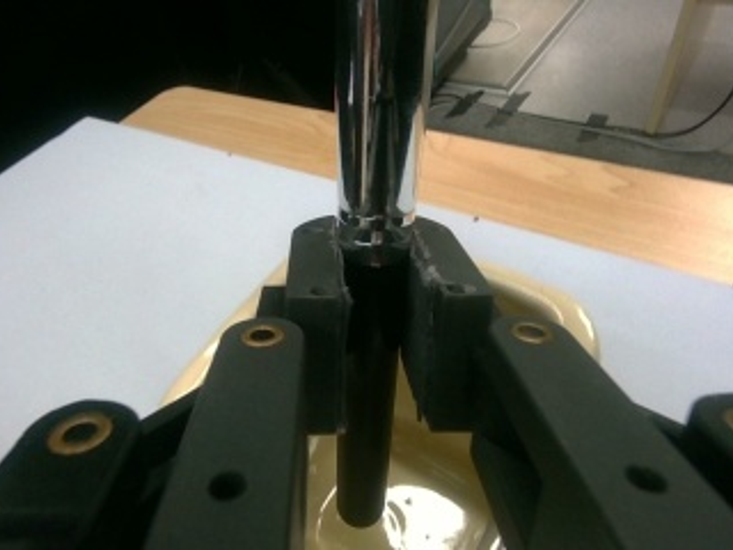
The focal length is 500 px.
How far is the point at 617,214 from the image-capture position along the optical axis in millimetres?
311

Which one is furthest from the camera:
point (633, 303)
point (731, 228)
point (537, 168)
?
point (537, 168)

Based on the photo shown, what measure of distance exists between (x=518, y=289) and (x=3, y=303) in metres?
0.333

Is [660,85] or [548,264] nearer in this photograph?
[548,264]

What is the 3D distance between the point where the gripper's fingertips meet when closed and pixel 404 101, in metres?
0.046

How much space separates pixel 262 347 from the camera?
0.071 m

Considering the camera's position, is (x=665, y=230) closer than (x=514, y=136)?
Yes

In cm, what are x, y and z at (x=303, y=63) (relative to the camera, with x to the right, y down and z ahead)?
(-18.0, -60.0, 139.8)

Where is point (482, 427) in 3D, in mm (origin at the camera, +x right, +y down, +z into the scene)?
(18, 24, 81)

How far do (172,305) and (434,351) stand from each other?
9.28 inches

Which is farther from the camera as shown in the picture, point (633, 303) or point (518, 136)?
point (518, 136)

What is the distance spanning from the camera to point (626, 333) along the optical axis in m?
0.231

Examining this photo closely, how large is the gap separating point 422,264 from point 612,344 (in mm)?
172

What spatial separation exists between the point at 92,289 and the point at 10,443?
10.0 cm

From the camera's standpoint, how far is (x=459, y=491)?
0.197 m

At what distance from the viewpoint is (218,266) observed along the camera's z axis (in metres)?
0.300

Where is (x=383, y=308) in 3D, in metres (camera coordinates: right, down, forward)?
(0.003, 0.007, 0.098)

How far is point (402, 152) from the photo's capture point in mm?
88

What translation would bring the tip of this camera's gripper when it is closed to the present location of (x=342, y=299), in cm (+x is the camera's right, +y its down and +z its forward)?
(-0.5, -0.3, -3.3)

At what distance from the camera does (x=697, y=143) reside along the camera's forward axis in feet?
4.560

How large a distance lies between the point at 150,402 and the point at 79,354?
0.209ft

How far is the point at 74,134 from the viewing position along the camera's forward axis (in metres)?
0.447

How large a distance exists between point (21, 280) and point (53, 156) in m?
0.159

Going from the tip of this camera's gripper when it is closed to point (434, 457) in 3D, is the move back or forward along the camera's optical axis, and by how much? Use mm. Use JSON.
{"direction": "forward", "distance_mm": 93}

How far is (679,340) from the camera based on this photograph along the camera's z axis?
22.5 cm

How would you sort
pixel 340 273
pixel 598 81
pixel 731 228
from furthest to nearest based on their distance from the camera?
pixel 598 81 → pixel 731 228 → pixel 340 273

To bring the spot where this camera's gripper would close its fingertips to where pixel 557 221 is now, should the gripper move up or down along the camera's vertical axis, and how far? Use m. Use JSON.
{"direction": "up", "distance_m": 0.040}
